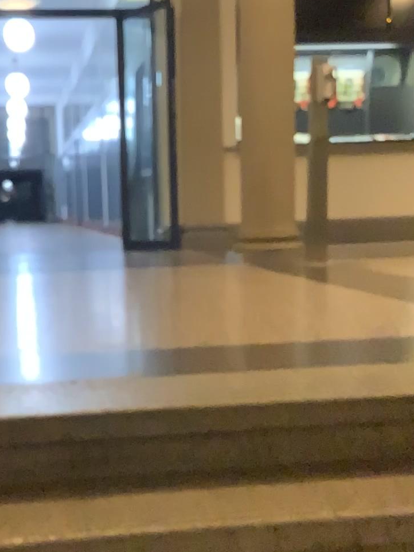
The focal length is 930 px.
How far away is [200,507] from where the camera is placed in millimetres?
1738

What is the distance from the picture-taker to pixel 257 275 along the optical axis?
4500 mm

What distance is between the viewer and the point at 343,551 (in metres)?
1.76

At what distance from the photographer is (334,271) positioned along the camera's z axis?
454 centimetres

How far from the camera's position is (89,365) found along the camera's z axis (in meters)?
2.37

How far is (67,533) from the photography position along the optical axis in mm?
1640

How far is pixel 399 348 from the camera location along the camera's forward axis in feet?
8.21

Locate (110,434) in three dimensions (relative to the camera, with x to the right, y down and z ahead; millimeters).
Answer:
(-206, 341, 1972)

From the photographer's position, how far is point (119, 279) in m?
4.46

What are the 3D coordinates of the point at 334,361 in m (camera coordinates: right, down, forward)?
(0.32, 0.21, 2.34)

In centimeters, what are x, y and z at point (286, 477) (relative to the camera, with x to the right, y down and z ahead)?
(17, 42, 195)

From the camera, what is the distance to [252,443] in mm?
2042
